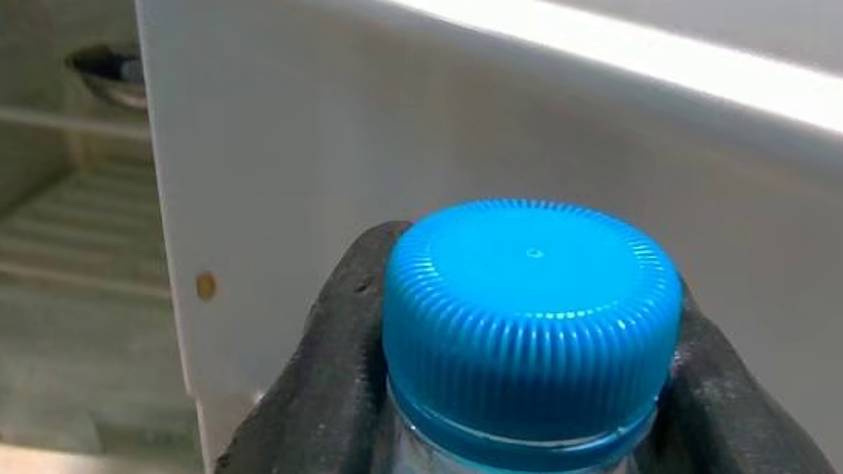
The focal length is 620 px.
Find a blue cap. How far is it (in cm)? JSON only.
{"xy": [533, 309], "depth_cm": 5.9}
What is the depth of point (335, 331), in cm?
6.8
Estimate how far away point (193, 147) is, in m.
0.246
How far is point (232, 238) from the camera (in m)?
0.272
